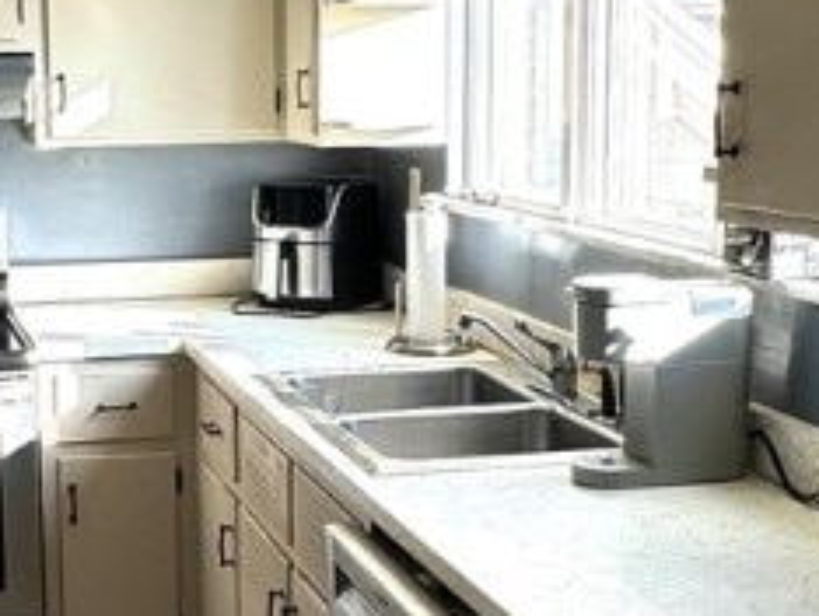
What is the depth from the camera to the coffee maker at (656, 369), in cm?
238.7
